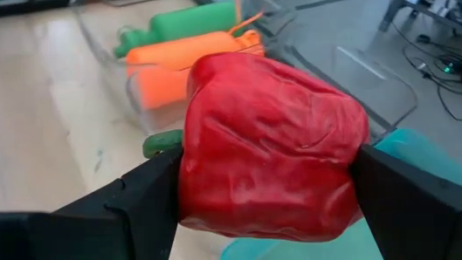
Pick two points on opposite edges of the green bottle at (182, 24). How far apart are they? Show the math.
Actual span ~ 17.1 cm
Opposite edges: (121, 40), (234, 11)
Span in pixels = sqrt((234 - 121)**2 + (40 - 11)**2) = 117 px
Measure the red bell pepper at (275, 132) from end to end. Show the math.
Actual span ~ 5.5 cm
Opposite edges: (265, 237), (283, 64)
Span in pixels = sqrt((283 - 265)**2 + (237 - 64)**2) = 174 px
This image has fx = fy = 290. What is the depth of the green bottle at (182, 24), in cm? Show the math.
Distance = focal length * actual span / span in pixels = 290 * 17.1 / 117 = 42.4 cm
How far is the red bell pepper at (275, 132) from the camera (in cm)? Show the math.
Distance = focal length * actual span / span in pixels = 290 * 5.5 / 174 = 9.2 cm
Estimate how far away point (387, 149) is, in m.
0.29
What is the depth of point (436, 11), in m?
2.32
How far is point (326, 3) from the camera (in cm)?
264.5
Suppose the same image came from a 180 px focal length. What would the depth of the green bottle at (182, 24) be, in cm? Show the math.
Distance = focal length * actual span / span in pixels = 180 * 17.1 / 117 = 26.3 cm
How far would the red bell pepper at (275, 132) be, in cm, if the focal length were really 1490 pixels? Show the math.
Distance = focal length * actual span / span in pixels = 1490 * 5.5 / 174 = 47.1 cm
